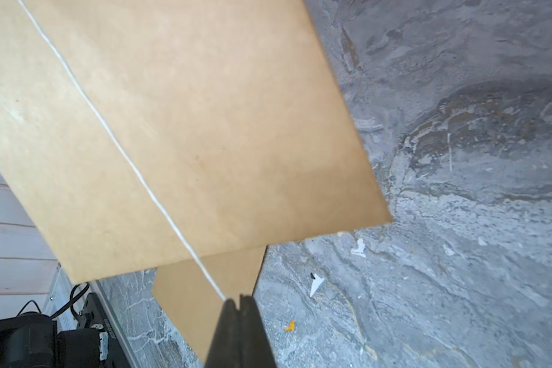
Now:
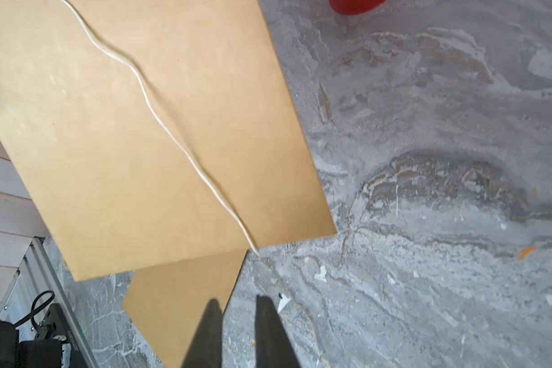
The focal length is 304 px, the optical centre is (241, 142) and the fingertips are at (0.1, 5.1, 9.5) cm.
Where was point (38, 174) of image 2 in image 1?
[13, 163]
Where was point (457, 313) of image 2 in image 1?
[545, 289]
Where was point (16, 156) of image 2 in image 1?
out of view
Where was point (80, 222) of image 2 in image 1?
[67, 217]
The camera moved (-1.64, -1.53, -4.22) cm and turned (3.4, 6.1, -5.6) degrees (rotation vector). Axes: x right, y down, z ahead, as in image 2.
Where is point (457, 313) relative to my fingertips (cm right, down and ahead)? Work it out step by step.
Same point in image 1: (545, 289)
Lens distortion: small
With the camera's turn undone = (545, 289) rotated by (-3.4, -6.1, 5.6) degrees = (479, 323)
Shift in x = 479 − 457 = 22 px
Pixels from centre = 479 − 241 = 238 px
Depth = (focal length × move right − pixels from centre × move ahead) / shift = (304 × (-1.64) − 238 × (-4.22)) / 22 = (-498.56 − (-1004.36)) / 22 = 505.8 / 22 = 23.0 cm
Right of the camera ≈ 16.3 cm
Down from the camera ≈ 12.1 cm
From the fingertips = (right, down, depth) − fingertips = (16.3, 12.1, 23.0) − (0.1, 5.1, 9.5) = (16.2, 7.0, 13.5) cm
Between the fingers? no
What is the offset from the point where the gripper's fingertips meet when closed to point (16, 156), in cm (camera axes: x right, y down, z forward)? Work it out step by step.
Same point in image 1: out of view, so can't triangulate
Depth by eye ≈ 17.7 cm
Right of the camera = (x − centre x) × depth / focal length = (16 − 241) × 17.7 / 304 = -13.1 cm
Down from the camera = (y − centre y) × depth / focal length = (156 − 142) × 17.7 / 304 = 0.8 cm
From the fingertips = (right, down, depth) − fingertips = (-13.1, 0.8, 17.7) − (0.1, 5.1, 9.5) = (-13.2, -4.3, 8.2) cm
Between the fingers? no
